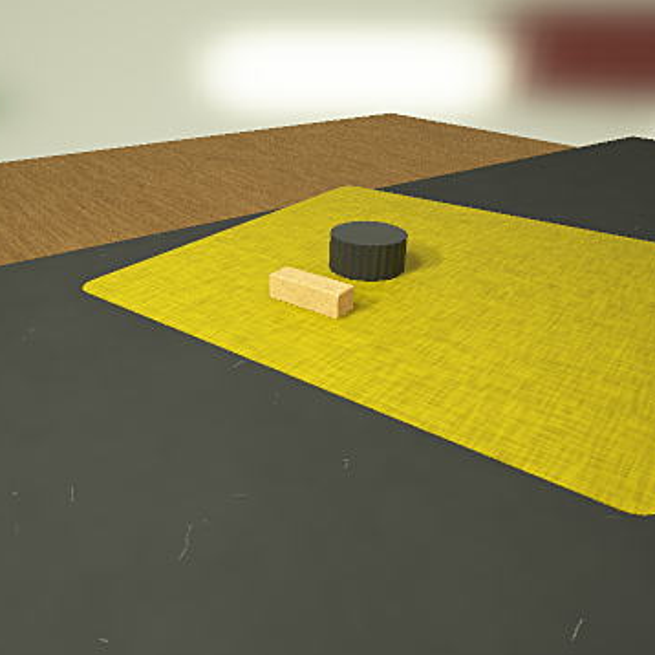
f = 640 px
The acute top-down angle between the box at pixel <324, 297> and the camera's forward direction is 57°.
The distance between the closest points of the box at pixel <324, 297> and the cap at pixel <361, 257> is 1.7 inches.
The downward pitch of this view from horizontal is 27°.
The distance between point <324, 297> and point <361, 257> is 2.6 inches.
